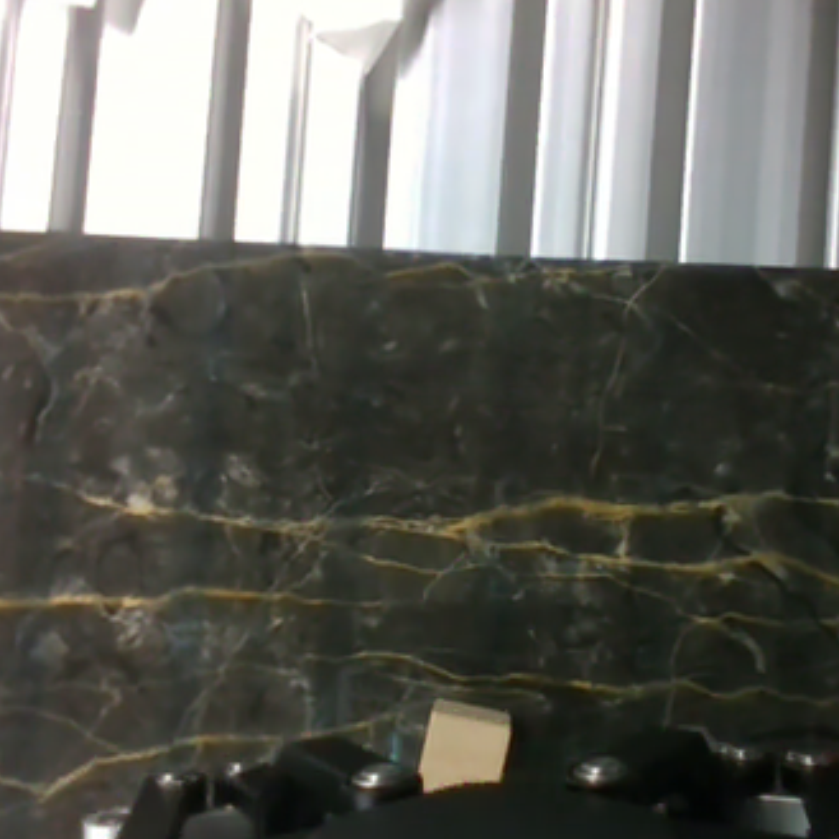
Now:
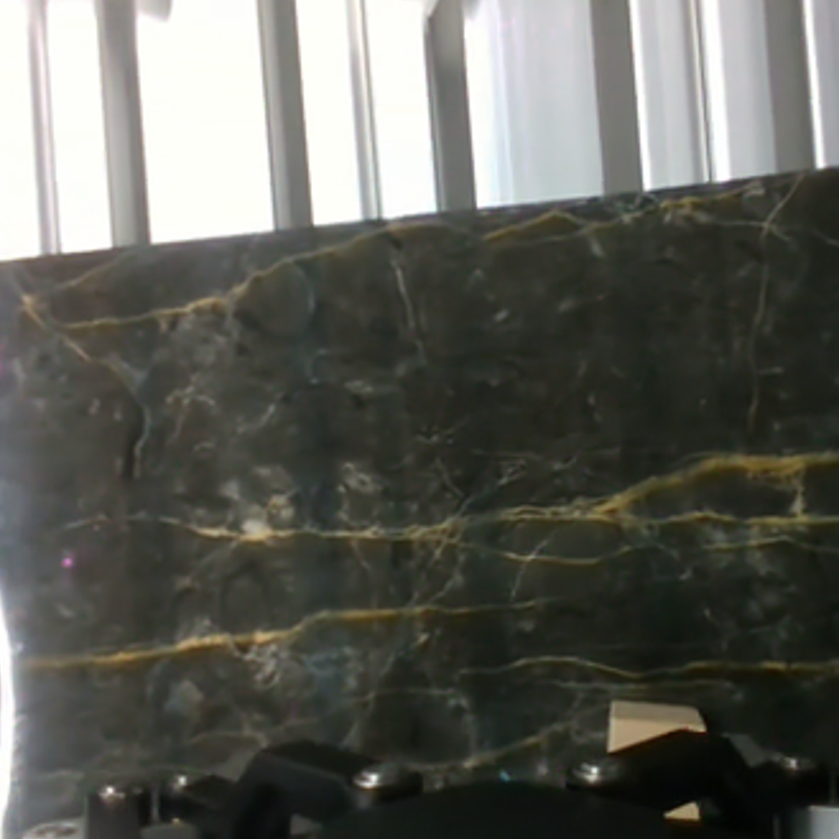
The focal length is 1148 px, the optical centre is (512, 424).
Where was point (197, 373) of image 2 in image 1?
[107, 356]
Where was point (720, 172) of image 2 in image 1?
[597, 252]
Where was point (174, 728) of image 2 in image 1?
[37, 674]
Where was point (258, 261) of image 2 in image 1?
[179, 264]
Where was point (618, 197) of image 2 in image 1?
[507, 259]
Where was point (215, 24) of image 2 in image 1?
[173, 48]
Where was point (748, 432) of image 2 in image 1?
[589, 478]
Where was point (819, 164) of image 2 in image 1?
[681, 259]
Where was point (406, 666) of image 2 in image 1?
[258, 645]
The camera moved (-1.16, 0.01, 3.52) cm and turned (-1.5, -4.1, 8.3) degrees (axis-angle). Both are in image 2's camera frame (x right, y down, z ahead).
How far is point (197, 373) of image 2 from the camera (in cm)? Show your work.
In image 1: (107, 356)
Lens distortion: small
With the camera's turn undone = (107, 356) rotated by (1.5, 4.1, -8.3) degrees = (189, 380)
Disparity in x = 189 - 197 = -8 px, too small to triangulate
Estimated depth ~ 27.6 cm
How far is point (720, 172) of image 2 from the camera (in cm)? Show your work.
In image 1: (597, 252)
Lens distortion: small
With the camera's turn undone = (597, 252) rotated by (1.5, 4.1, -8.3) degrees = (652, 203)
Disparity in x = 652 - 720 = -68 px
Pixels from centre = 652 - 512 = 140 px
Depth = (focal length * move right - pixels from centre * move ahead) / disparity = (1148 * (-1.16) - 140 * 3.52) / (-68) = (-1331.68 - 492.8) / (-68) = -1824.48 / (-68) = 26.8 cm
